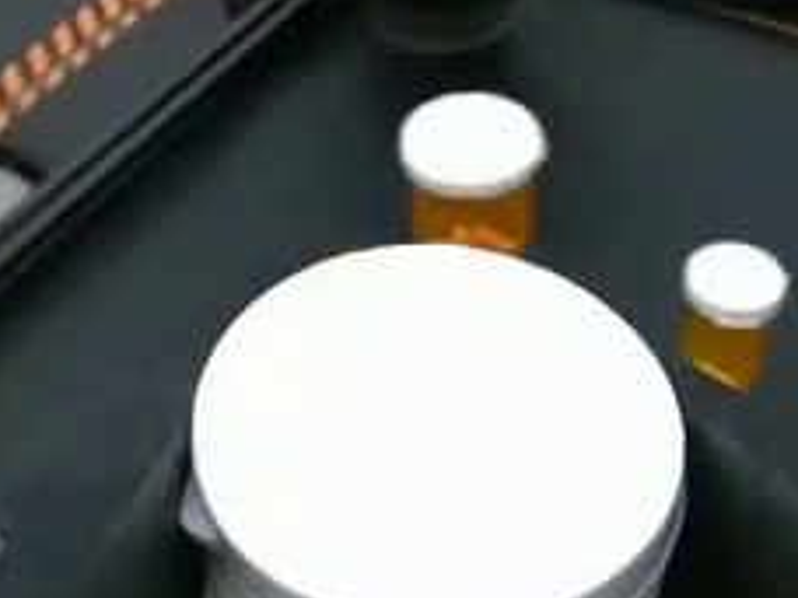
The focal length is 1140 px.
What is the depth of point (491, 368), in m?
0.092
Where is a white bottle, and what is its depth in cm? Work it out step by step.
Position in the image: (435, 414)
Endpoints: (204, 538), (670, 538)
Size in pixels = 670 - 204 = 466 px
Actual size: about 3.4 cm
Depth = focal length * actual size / size in pixels = 1140 * 3.4 / 466 = 8.3 cm
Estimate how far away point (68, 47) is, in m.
1.910
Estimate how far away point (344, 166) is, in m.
0.465
